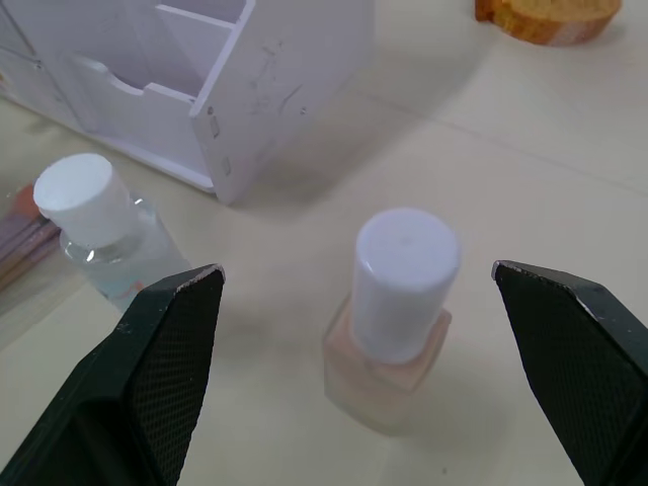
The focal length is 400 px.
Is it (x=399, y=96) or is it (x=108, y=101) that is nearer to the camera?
(x=108, y=101)

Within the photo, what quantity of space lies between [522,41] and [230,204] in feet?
0.936

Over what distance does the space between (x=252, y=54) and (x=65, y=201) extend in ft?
0.411

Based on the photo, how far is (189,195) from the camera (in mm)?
243

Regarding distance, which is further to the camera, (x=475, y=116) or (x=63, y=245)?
(x=475, y=116)

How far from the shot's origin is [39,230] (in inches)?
8.73

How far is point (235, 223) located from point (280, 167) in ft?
0.165

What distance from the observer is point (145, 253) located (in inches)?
5.28

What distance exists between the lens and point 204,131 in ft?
0.627

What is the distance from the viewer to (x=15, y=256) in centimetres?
21.2

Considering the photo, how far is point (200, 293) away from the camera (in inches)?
3.35

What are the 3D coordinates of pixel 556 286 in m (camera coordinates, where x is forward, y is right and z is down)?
(0.076, 0.044, 0.009)

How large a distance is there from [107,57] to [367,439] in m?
0.260

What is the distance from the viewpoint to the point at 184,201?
0.240 m

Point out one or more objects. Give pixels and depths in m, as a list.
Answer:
- beige bottle (390,344): 0.108 m

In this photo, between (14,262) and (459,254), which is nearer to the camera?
(459,254)

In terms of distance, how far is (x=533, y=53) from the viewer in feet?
1.067

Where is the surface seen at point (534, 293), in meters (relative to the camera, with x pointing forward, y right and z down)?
(0.086, 0.045, 0.012)
